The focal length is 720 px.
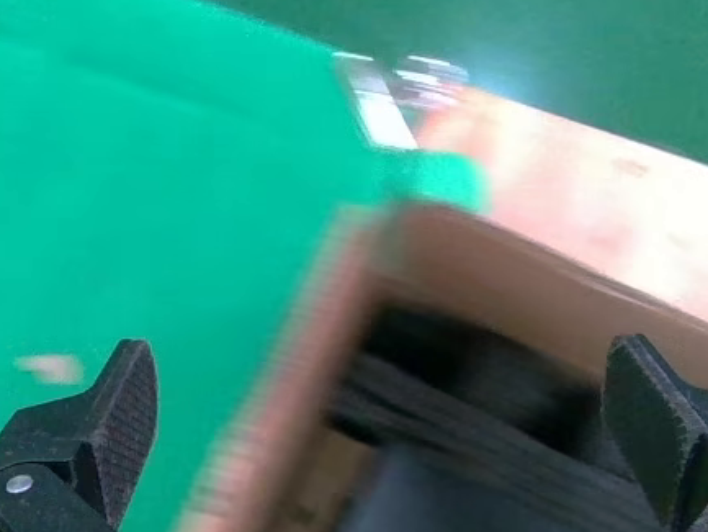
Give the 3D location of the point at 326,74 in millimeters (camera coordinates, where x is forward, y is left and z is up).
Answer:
(504, 20, 132)

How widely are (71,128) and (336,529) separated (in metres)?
0.331

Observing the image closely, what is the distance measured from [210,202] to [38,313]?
5.57 inches

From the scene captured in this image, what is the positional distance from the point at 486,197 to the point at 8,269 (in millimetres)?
331

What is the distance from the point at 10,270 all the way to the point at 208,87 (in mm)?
188

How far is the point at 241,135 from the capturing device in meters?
0.499

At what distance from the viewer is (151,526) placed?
1.522ft

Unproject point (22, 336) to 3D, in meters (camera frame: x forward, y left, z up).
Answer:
(0.484, 0.230, -0.049)

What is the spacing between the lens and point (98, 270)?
0.489 meters

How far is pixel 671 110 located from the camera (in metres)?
0.498

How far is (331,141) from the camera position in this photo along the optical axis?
497mm

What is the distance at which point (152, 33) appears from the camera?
510 millimetres

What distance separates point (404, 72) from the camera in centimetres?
50.5

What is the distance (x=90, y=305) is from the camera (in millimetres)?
485
